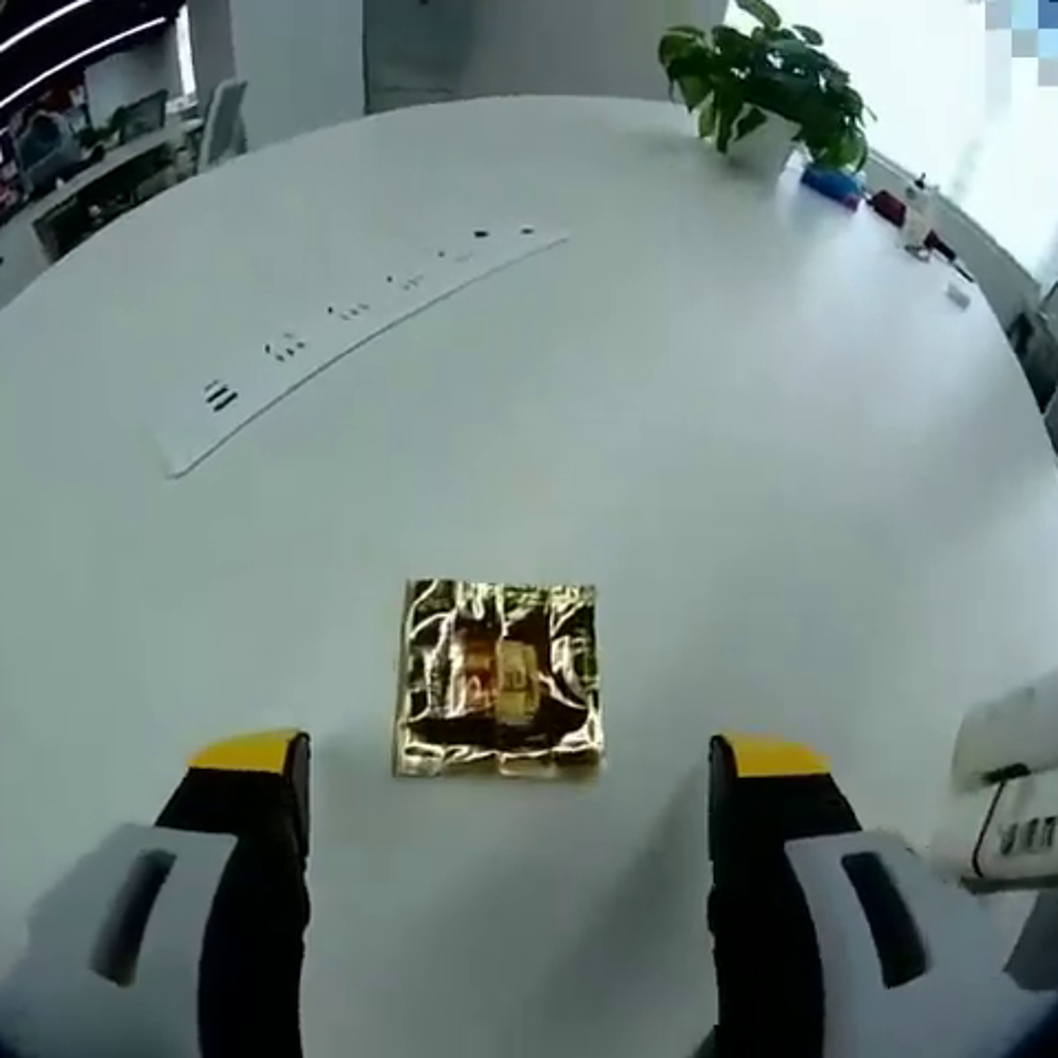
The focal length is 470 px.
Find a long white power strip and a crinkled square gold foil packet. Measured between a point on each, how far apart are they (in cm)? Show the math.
Long white power strip: pixel (208, 407), depth: about 19.2 cm
Crinkled square gold foil packet: pixel (498, 668), depth: about 14.2 cm
Offset in the image plane: about 17.9 cm
Depth offset = 19.2 - 14.2 = 5.0 cm
Distance = sqrt(offset in the image plane^2 + depth offset^2) = sqrt(17.9^2 + 5.0^2) = 18.6 cm
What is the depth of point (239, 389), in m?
0.197
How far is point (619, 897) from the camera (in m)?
0.109
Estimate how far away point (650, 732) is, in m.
0.136
